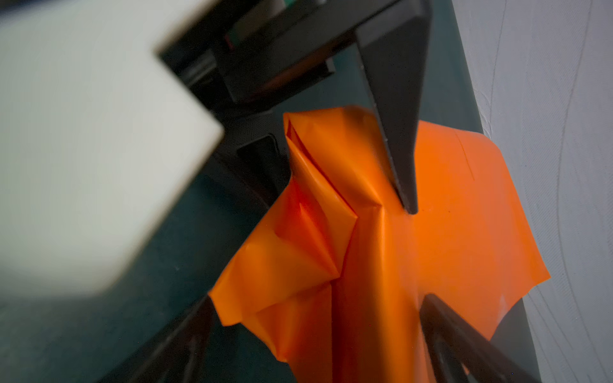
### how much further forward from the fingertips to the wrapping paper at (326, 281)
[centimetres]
Around 1.1 centimetres to go.

